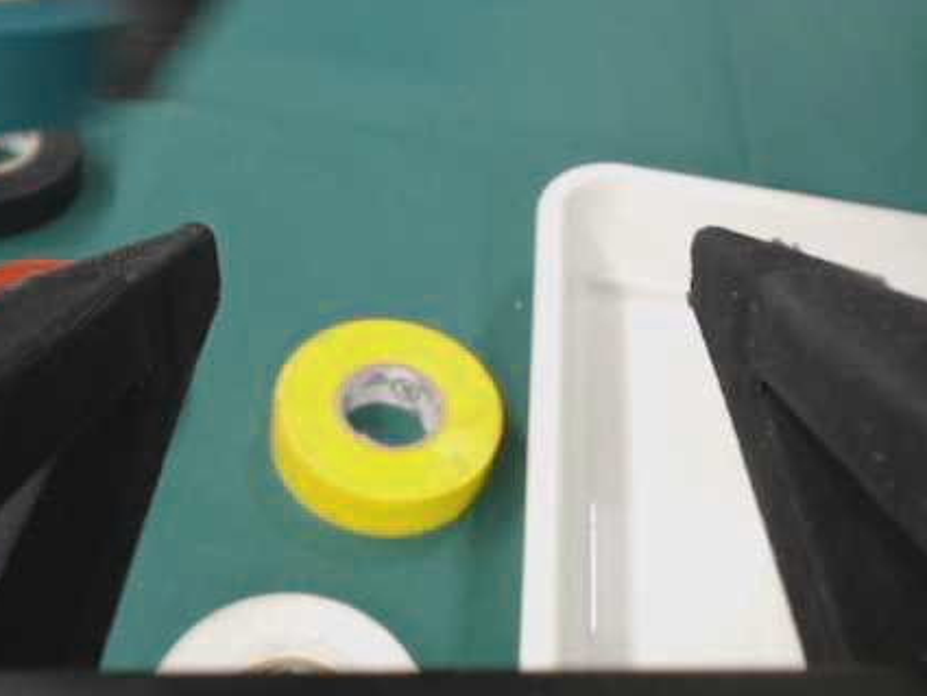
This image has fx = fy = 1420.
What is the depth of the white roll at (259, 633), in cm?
38.1
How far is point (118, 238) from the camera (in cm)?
50.2
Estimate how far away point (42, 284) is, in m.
0.13
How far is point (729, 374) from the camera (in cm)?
14.5
